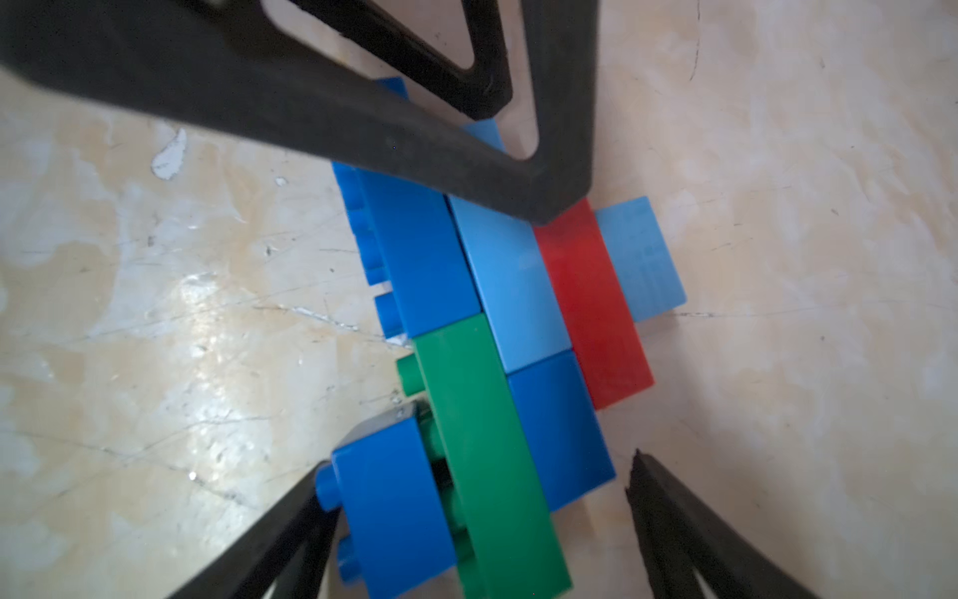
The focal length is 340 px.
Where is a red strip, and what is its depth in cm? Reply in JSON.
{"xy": [590, 296], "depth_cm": 9.0}
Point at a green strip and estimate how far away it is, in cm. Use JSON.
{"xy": [520, 560], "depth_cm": 7.7}
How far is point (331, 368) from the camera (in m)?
0.106
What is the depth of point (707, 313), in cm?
13.5
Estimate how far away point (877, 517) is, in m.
0.132
